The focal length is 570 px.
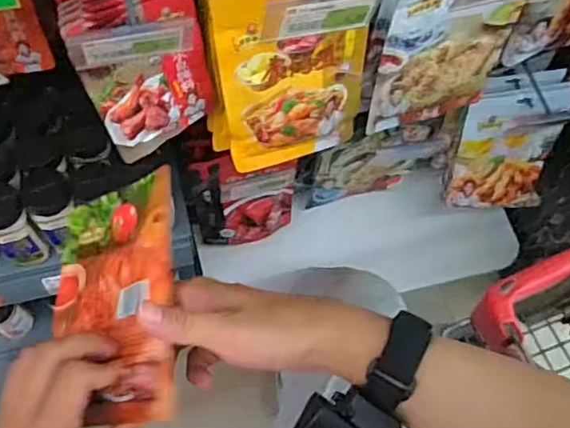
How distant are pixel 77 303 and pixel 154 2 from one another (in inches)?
10.84

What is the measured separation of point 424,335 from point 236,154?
36.5 cm

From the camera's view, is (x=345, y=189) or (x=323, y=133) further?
(x=345, y=189)

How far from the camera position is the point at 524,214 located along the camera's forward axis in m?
1.075

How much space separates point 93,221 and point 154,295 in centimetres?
10.9

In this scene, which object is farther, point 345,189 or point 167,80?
point 345,189

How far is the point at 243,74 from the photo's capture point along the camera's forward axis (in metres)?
0.575

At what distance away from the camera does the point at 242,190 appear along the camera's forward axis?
738mm

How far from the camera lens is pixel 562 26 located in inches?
28.82

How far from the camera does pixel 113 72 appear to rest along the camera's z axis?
526 mm

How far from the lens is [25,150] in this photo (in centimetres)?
66.2

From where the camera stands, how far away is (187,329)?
329 mm

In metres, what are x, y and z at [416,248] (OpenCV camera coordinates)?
(0.270, 0.072, 1.233)

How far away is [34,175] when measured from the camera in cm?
65.0

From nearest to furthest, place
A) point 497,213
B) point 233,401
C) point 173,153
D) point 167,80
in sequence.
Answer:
point 167,80, point 173,153, point 233,401, point 497,213

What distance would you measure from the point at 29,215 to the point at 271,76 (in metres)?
0.325

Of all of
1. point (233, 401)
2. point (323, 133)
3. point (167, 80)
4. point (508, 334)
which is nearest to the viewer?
point (508, 334)

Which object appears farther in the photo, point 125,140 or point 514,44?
point 514,44

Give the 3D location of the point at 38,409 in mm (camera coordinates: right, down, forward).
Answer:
(-148, 118, 328)

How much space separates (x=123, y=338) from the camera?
386mm

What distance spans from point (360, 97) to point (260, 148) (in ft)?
0.417

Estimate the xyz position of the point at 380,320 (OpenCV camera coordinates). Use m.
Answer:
(0.058, 0.066, 0.362)

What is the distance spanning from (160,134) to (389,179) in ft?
1.754
